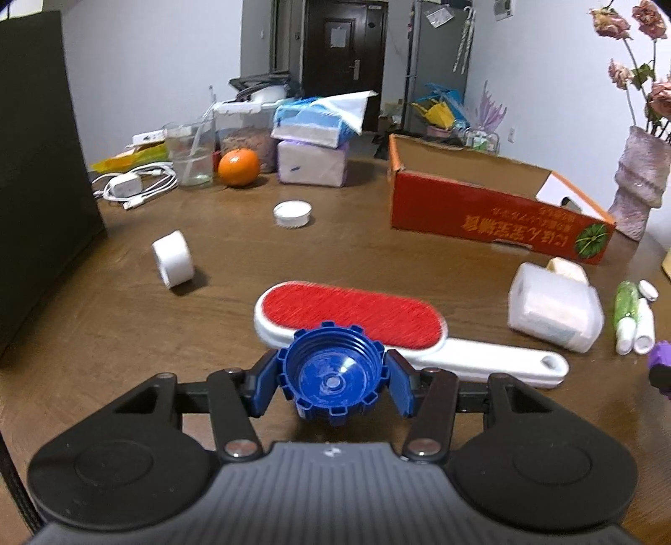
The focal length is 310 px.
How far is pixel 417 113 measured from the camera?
2540 mm

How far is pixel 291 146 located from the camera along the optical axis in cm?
42.0

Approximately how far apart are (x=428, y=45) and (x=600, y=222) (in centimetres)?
280.5

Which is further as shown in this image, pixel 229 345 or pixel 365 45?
pixel 365 45

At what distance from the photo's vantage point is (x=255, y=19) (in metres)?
2.029

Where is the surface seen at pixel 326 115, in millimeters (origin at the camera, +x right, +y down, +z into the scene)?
(-11, -226, 392)

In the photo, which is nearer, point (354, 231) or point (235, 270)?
point (235, 270)

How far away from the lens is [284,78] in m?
0.416

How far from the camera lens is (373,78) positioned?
3.807 meters

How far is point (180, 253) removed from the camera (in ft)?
0.775

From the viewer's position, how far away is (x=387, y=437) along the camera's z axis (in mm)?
163

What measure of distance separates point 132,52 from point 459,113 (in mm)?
2987

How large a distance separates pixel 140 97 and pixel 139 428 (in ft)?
10.726

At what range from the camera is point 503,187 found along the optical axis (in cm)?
50.7

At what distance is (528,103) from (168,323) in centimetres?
190.4

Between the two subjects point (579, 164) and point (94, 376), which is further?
point (579, 164)

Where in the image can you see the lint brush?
[348, 317]

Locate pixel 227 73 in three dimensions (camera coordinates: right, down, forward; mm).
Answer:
(-883, -1709, 2089)
